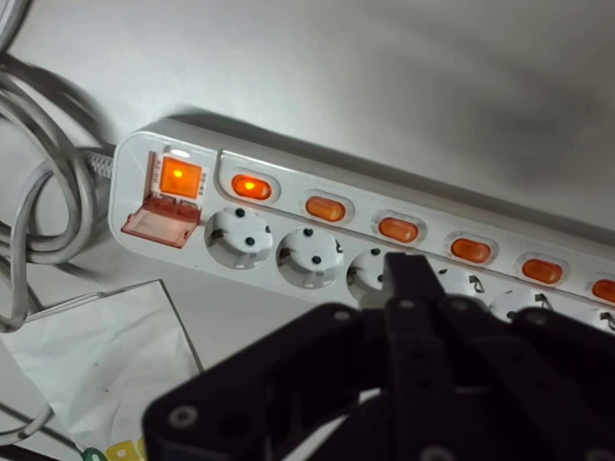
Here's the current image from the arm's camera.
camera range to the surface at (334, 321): 11.7 cm
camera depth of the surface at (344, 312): 12.0 cm
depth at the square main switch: 26.1 cm
